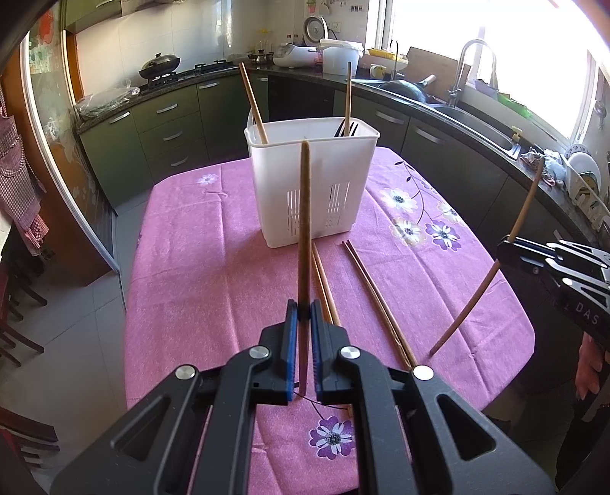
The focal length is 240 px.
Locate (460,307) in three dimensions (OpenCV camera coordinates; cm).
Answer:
(22.3, 8.1, 26.9)

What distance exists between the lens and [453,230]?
367mm

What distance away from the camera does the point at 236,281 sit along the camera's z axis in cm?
29.1

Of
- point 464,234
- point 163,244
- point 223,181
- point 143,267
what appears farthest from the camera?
point 223,181

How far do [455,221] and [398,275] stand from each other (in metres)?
0.200

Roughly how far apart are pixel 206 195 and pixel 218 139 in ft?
4.867

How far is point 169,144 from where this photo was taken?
1352mm

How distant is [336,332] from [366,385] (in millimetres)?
33

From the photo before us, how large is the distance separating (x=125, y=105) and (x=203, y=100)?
0.566 m

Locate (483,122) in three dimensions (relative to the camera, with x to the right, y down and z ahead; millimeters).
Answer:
(865, -613, 738)

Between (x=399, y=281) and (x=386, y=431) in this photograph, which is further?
(x=399, y=281)

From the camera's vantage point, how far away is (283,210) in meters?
0.273

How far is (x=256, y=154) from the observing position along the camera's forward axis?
0.208m

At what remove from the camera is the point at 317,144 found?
21.5cm

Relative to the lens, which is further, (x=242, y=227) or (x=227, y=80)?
(x=227, y=80)

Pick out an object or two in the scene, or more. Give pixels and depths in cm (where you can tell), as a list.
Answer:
- pink flowered tablecloth (198, 273): 29.5 cm
- wok (157, 63)
- white slotted utensil holder (316, 182)
- brown chopstick (303, 228)

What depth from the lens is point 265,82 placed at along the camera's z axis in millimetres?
1246

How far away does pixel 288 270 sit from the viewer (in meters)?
0.304
